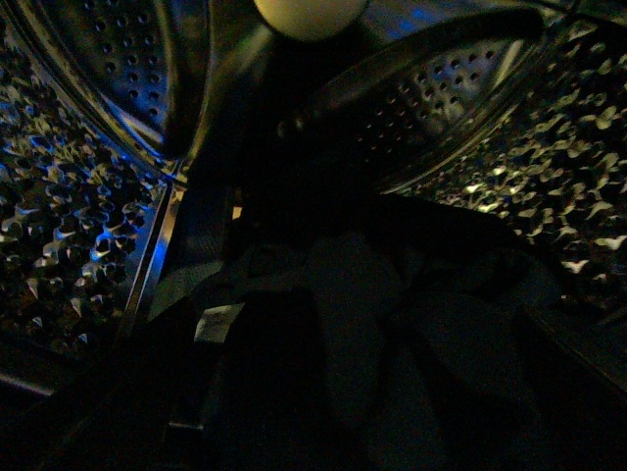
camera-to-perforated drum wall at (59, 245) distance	28.7cm
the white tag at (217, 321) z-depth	22.0cm
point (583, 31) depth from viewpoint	36.1cm
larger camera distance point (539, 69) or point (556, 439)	point (539, 69)
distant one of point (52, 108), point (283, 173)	point (283, 173)
